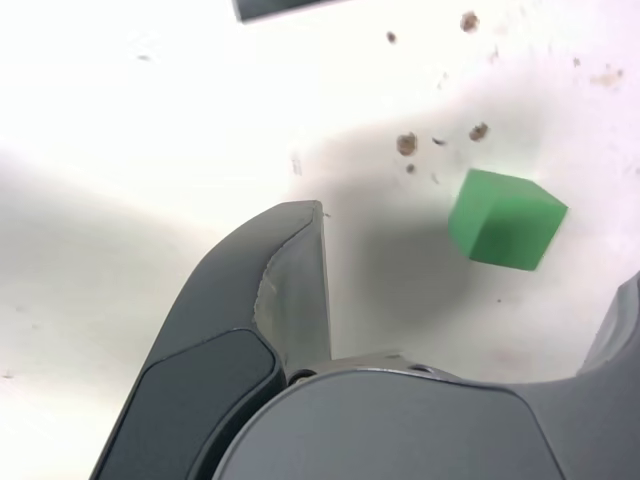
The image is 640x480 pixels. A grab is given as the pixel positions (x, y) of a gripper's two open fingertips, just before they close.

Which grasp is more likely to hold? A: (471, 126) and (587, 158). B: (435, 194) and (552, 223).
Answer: B

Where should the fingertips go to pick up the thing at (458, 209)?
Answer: [[471, 262], [518, 149]]

